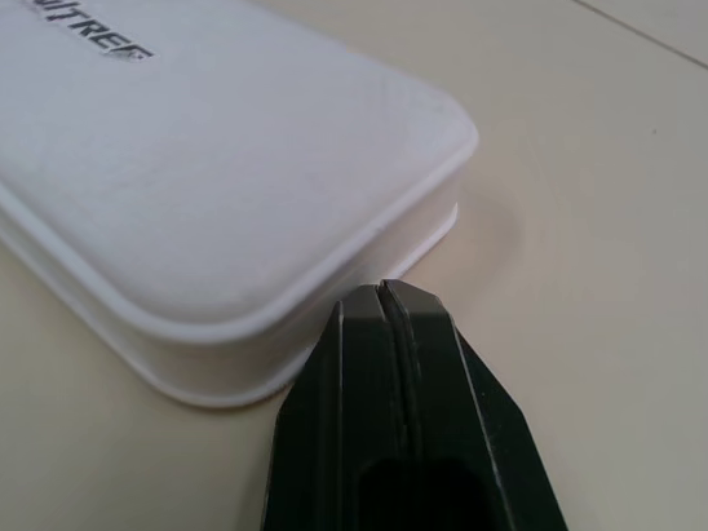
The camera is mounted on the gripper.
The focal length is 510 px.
How far into the scene is the surface at <25, 141>, counting from the camera? Round it. Answer: 9 cm
i need the depth for the surface at <82, 309>
Round it. Answer: 10 cm
Could you estimate how far the surface at <194, 180> is from the camera? Round it. Answer: 9 cm
